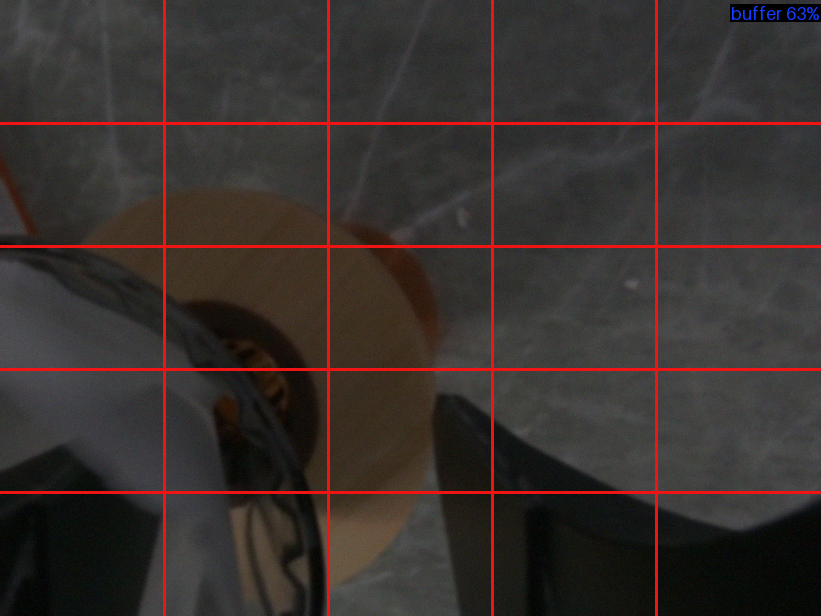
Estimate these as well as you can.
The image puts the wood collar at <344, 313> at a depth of 16.5 centimetres.
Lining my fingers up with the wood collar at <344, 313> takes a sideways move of 0.9 centimetres right.
